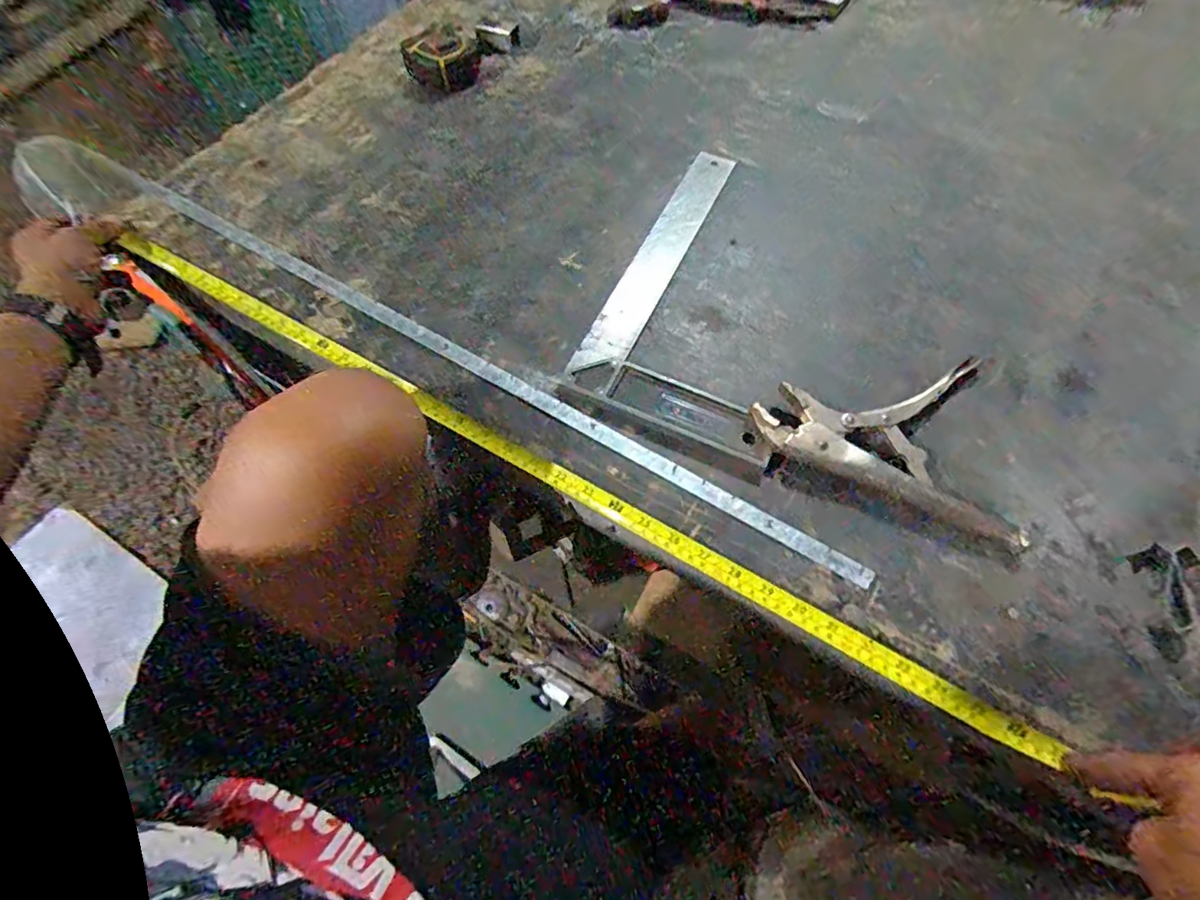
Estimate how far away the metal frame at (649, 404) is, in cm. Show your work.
Opposite edges: (554, 390), (763, 462)
Actual size across the view ≈ 18.7 cm
Apparent size = √((763 − 554)² + (462 − 390)²) = 221 px
Focal length ≈ 550 px
Distance from the camera = focal length × actual size ÷ apparent size = 550 × 18.7 ÷ 221 = 46.5 cm
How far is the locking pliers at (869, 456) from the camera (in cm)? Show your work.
Opposite edges: (749, 409), (1029, 545)
Actual size across the view ≈ 25.8 cm
Apparent size = √((1029 − 749)² + (545 − 409)²) = 311 px
Distance from the camera = focal length × actual size ÷ apparent size = 550 × 25.8 ÷ 311 = 45.6 cm
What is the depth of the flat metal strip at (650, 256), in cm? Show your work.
Opposite edges: (722, 157), (593, 367)
Actual size across the view ≈ 24.6 cm
Apparent size = √((722 − 593)² + (367 − 157)²) = 246 px
Distance from the camera = focal length × actual size ÷ apparent size = 550 × 24.6 ÷ 246 = 55.0 cm
